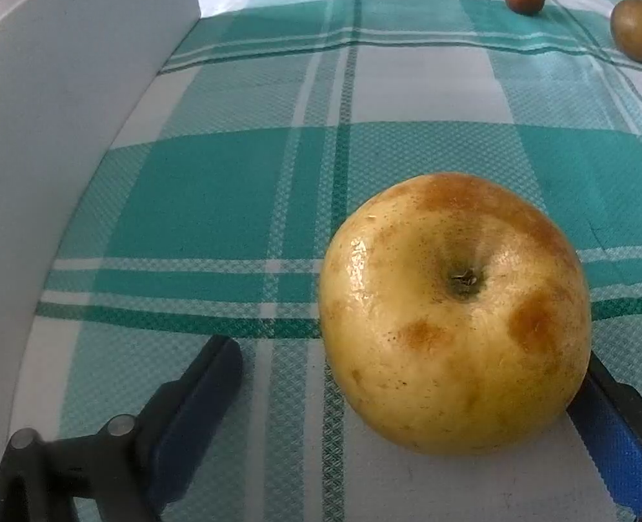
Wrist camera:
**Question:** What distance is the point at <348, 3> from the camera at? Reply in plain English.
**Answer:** It's 25.5cm away.

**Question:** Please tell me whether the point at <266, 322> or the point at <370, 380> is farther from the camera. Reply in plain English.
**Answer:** The point at <266, 322> sits farther back.

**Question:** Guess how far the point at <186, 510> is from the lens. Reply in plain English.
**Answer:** I'd estimate 9.5cm.

